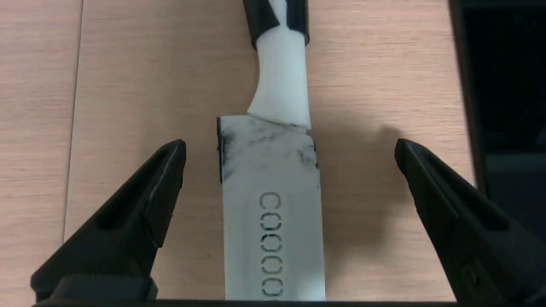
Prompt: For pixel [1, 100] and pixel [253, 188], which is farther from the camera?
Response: Looks like pixel [1, 100].

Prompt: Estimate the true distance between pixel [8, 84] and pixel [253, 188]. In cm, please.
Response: About 16.2 centimeters apart.

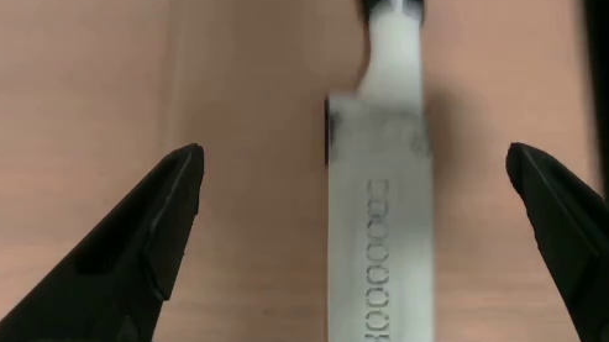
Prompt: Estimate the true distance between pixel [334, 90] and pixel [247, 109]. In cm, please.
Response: About 4.6 centimeters apart.

